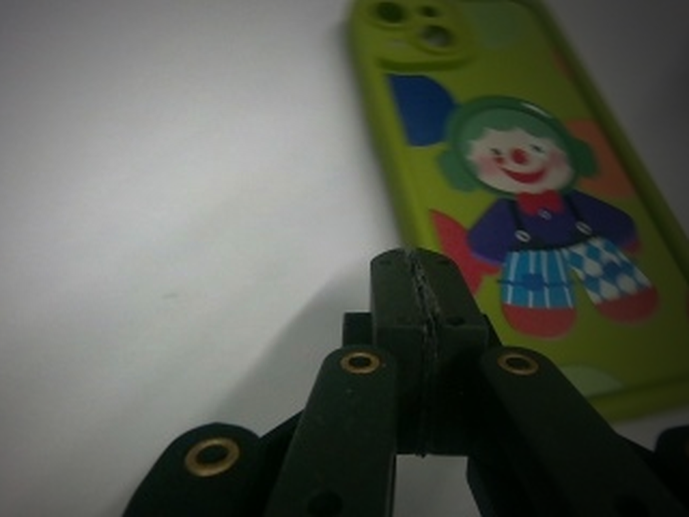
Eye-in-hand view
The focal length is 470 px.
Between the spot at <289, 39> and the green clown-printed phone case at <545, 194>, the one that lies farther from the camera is the spot at <289, 39>.
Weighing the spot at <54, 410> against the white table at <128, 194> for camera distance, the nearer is the spot at <54, 410>.
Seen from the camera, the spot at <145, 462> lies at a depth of 98 mm.
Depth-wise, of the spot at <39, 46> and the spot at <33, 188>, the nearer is the spot at <33, 188>.
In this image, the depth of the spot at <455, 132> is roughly 133 mm.
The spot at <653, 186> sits 128 mm from the camera.
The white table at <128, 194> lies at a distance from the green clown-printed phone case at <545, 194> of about 113 mm.
